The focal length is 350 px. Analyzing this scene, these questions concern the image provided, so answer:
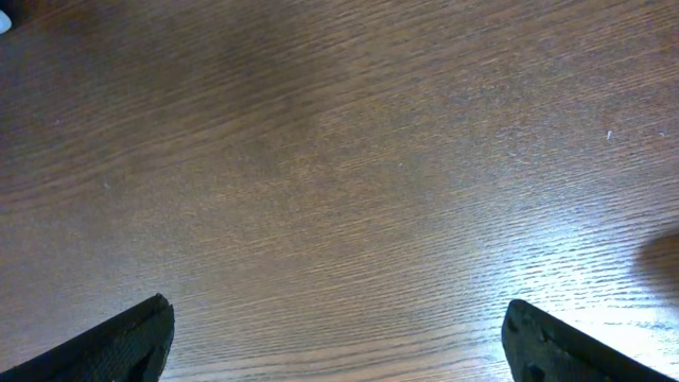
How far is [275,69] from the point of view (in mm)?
196

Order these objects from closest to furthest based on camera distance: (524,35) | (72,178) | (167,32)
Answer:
(524,35)
(167,32)
(72,178)

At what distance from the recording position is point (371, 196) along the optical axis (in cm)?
20.0

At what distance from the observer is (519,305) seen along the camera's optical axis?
88 millimetres

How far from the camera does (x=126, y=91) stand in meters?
0.209

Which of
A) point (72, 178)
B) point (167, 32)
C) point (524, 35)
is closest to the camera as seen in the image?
point (524, 35)

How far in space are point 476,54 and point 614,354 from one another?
0.516 feet

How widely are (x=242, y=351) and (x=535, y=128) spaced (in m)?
0.224

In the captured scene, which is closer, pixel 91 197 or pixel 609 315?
pixel 609 315

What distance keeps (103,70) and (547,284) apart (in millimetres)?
293

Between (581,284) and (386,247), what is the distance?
111mm

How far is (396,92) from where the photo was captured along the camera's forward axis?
0.189 metres

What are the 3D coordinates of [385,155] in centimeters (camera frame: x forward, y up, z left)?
(19.5, 2.0, -2.8)

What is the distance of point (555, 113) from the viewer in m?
0.180

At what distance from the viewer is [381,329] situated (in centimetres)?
21.2

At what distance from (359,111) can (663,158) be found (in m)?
0.160

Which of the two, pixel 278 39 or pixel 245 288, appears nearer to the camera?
pixel 278 39

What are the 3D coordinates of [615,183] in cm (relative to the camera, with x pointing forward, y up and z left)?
(18.2, 0.4, -14.9)

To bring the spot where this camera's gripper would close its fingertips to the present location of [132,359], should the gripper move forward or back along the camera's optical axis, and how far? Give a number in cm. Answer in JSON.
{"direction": "back", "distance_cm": 1.7}

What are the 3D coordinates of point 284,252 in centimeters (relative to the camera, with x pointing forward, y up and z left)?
(21.2, -3.8, 3.2)

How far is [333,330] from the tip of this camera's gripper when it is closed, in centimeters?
13.3

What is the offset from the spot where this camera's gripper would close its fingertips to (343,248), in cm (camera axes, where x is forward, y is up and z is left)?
(11.2, 0.0, -0.4)

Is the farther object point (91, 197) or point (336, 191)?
point (91, 197)

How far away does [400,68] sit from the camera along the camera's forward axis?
0.187m

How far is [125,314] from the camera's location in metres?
0.078

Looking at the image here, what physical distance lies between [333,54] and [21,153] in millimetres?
216

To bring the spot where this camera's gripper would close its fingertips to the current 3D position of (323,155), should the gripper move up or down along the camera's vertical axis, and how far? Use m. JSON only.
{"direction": "up", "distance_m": 0.055}
